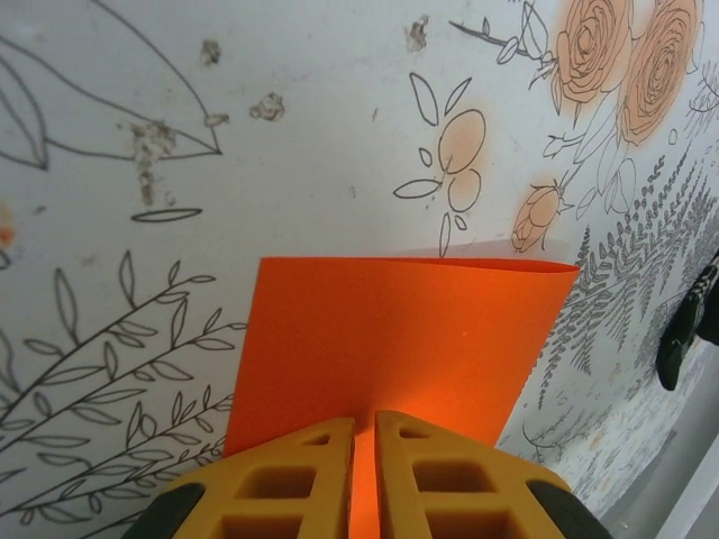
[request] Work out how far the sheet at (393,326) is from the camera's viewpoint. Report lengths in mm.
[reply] 87 mm or so.
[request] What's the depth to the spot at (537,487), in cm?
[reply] Its depth is about 6.1 cm.
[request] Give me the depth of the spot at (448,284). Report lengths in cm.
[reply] About 9.2 cm from the camera.
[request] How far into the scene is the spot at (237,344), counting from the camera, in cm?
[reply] About 6.6 cm.
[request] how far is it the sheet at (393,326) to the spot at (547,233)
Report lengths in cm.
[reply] ~5.5 cm
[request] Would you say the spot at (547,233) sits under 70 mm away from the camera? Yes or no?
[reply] no
